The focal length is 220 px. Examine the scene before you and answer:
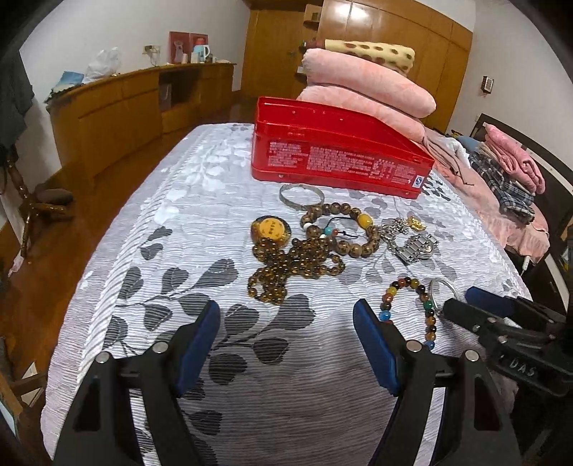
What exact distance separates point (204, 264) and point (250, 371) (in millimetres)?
82

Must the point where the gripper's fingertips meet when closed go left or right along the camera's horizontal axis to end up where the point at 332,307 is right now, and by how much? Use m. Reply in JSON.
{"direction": "right", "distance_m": 0.031}

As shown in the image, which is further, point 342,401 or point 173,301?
point 173,301

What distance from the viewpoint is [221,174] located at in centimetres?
24.2

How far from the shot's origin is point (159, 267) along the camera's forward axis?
0.461 feet

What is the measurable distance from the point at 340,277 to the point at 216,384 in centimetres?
11.3

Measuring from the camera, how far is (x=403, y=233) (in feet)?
0.709

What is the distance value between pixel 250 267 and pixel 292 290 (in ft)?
0.112

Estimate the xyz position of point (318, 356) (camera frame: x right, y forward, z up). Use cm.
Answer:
(1.8, 11.7, -6.6)

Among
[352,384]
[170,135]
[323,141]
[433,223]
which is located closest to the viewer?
[352,384]

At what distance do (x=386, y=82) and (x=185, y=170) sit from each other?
3.059 ft

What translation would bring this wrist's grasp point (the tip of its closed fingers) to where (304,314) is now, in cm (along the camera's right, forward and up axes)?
(1.2, 0.5, -1.0)

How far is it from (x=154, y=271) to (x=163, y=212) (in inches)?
2.69

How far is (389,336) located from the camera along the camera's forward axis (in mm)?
75

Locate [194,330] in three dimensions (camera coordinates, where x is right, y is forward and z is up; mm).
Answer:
(-37, 78, -35)

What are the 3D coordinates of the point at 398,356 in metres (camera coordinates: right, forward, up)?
(0.040, 0.064, -0.040)

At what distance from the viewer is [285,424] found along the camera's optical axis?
0.085 m

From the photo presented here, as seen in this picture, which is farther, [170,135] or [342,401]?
[170,135]

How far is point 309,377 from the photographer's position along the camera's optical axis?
0.106 m

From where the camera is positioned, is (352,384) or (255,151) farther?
(255,151)

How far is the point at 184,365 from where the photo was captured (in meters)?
0.061

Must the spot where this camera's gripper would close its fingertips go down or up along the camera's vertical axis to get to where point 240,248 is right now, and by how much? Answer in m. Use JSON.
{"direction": "up", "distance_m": 0.032}

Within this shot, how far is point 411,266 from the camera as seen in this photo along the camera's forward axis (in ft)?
0.600

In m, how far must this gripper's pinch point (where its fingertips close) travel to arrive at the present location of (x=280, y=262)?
0.031

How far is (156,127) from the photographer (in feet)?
4.383

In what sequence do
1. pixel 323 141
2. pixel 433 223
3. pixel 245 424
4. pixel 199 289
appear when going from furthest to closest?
1. pixel 433 223
2. pixel 323 141
3. pixel 199 289
4. pixel 245 424

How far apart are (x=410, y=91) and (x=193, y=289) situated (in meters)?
1.082
